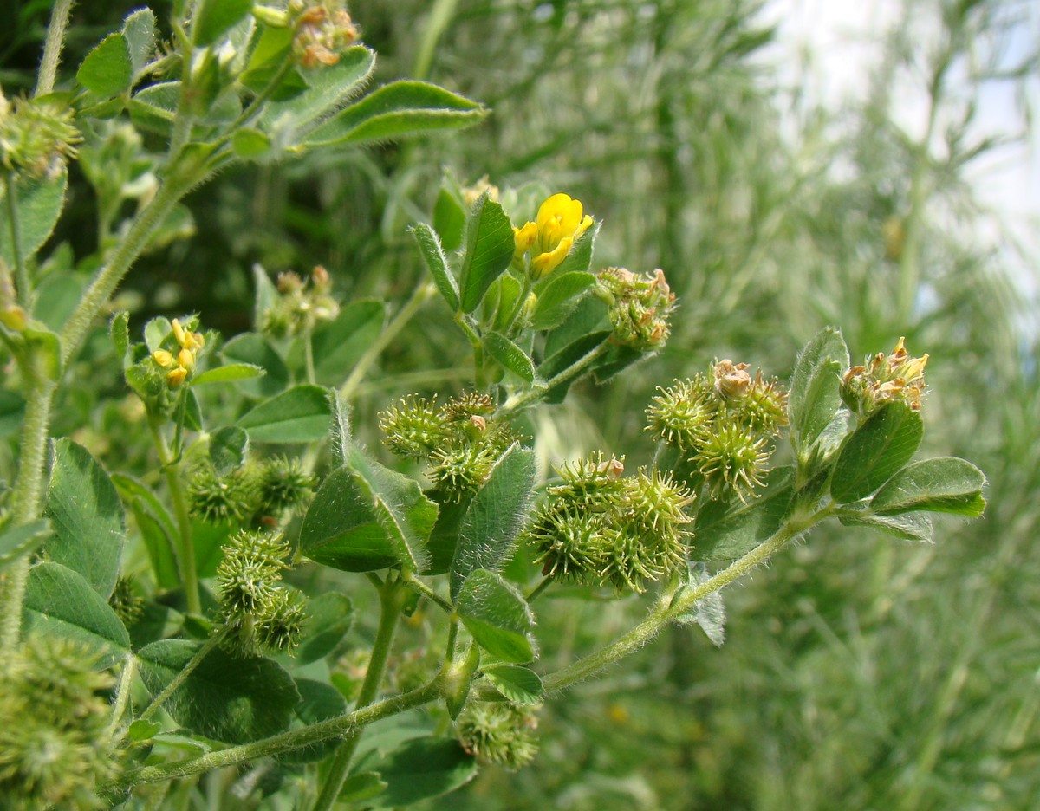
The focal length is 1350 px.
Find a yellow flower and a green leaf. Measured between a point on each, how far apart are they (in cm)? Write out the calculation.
Yellow flower: pixel (552, 232), depth: about 10.2 cm
Green leaf: pixel (397, 114), depth: about 9.9 cm
Offset across the image: about 1.4 cm
Depth offset = 10.2 - 9.9 = 0.3 cm
Total distance = sqrt(offset across the image^2 + depth offset^2) = sqrt(1.4^2 + 0.3^2) = 1.4 cm
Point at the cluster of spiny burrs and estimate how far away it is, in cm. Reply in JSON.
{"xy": [610, 525], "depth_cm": 9.9}
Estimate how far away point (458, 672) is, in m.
0.093
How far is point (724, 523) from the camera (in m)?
0.104
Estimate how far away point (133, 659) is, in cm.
9.6
